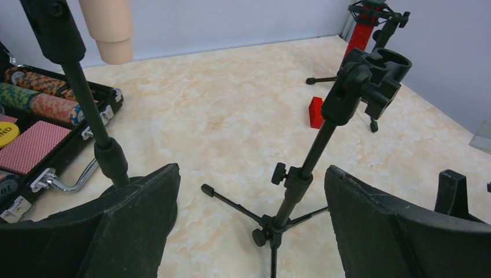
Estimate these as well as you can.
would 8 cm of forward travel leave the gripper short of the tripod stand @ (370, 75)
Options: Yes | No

No

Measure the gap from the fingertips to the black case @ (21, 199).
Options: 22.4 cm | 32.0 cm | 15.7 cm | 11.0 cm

32.0 cm

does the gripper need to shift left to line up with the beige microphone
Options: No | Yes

Yes

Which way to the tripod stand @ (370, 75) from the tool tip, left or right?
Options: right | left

right

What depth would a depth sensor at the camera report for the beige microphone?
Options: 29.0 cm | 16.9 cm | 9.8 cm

16.9 cm

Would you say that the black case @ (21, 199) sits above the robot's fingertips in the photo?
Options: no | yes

no

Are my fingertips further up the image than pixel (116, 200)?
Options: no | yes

yes

